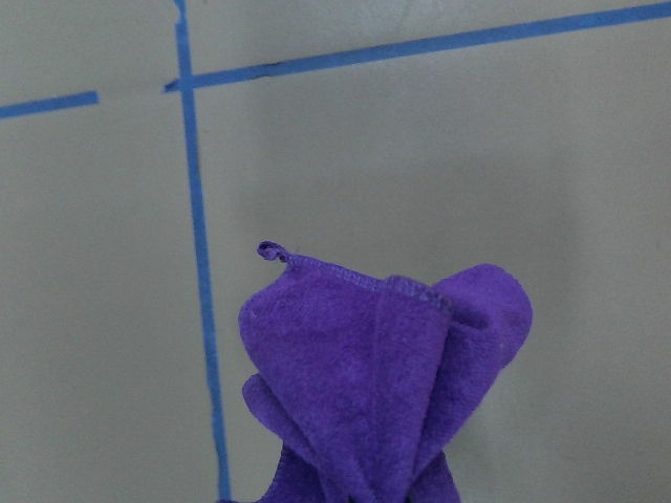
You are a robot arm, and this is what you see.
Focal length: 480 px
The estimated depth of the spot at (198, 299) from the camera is 35.6 centimetres.
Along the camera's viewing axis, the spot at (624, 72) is 31.4 centimetres out.
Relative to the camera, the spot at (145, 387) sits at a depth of 36.2 centimetres.
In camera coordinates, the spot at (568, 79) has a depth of 31.8 centimetres.
